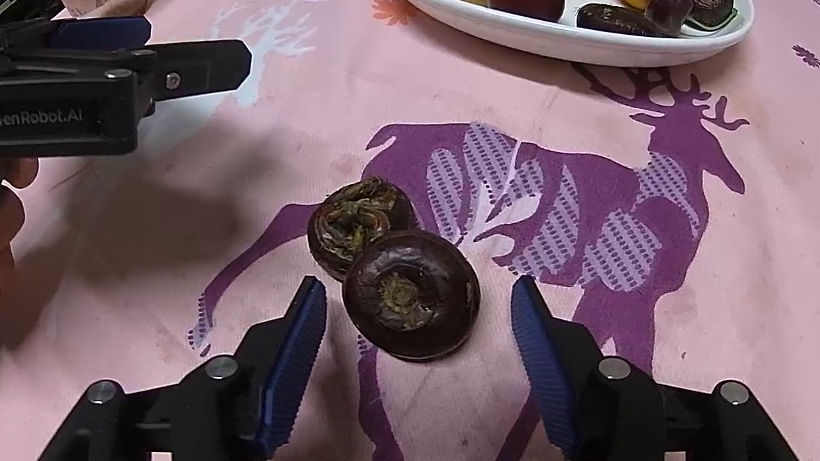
- 16mm of clearance, enough for the wrinkled dark purple fruit located at (x=411, y=288)? (yes/no)
- No
- closer to camera: the white plate located at (x=558, y=41) or the wrinkled dark purple fruit located at (x=411, y=288)?
- The wrinkled dark purple fruit
- distance from the wrinkled dark purple fruit located at (x=411, y=288) to the white plate located at (x=558, y=41)? A rough figure will do.
- 120mm
